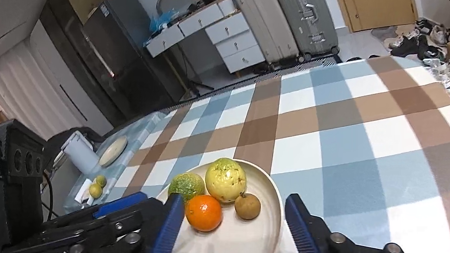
- Would shoving the plate @ <116, 148> leftward bring it closer to the middle of the picture?
= no
- If the robot grabbed at the view's centre and missed the plate @ <116, 148>, on which side of the plate @ <116, 148> did that attempt land, left or right?
= right
